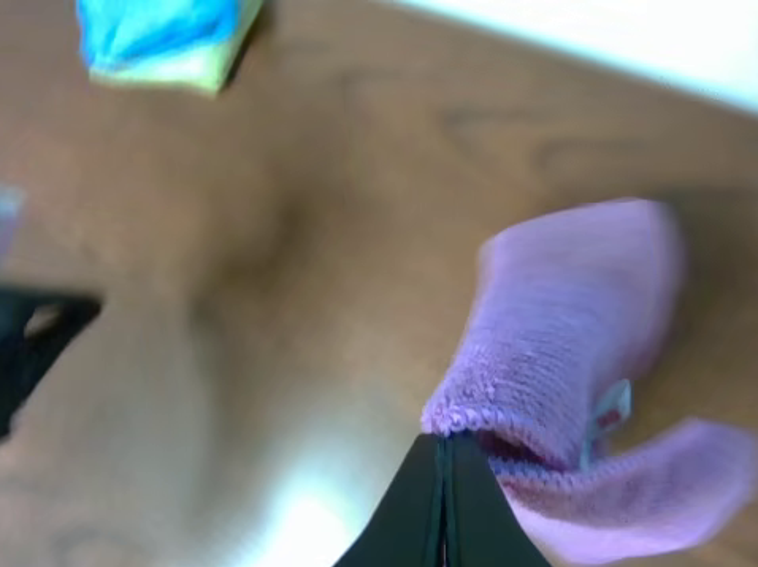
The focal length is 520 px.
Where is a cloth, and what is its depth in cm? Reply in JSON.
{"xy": [135, 30], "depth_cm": 47.8}
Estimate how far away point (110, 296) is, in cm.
47.0
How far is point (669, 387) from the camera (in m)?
0.39
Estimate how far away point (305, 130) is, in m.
0.49
